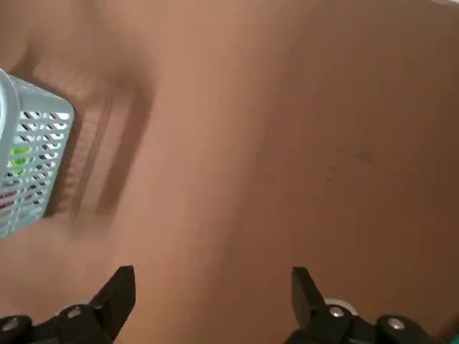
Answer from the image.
Cam view up-or-down from the gripper's centerline for the basket located at [32, 165]:
Up.
lateral correction for the basket located at [32, 165]:
Left.
viewer distance to the basket located at [32, 165]:
45.7 centimeters.
